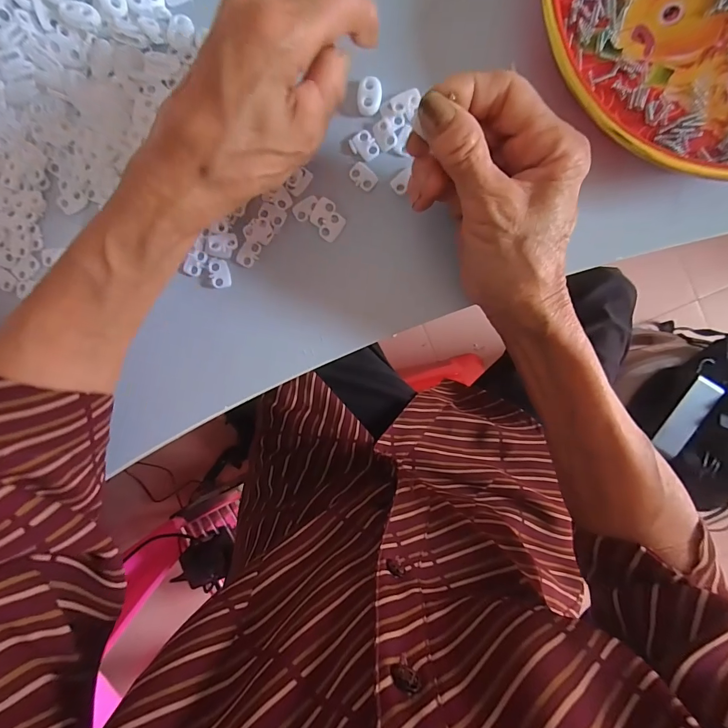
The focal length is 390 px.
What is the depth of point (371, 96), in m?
0.239
